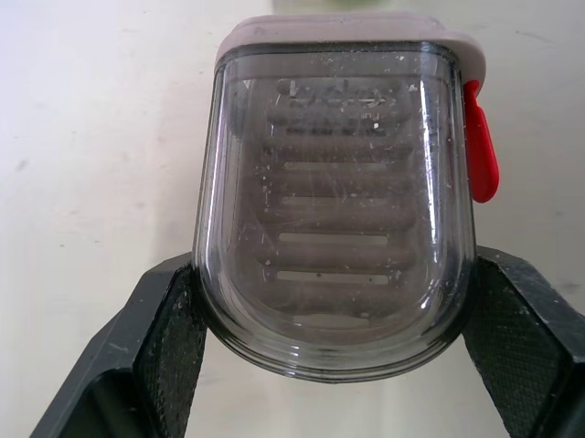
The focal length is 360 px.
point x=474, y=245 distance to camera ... 0.080 meters
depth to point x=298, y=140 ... 0.086 meters
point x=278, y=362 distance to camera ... 0.079 meters
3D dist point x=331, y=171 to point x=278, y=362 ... 0.045 meters
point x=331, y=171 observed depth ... 0.084 meters
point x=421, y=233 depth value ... 0.077 meters
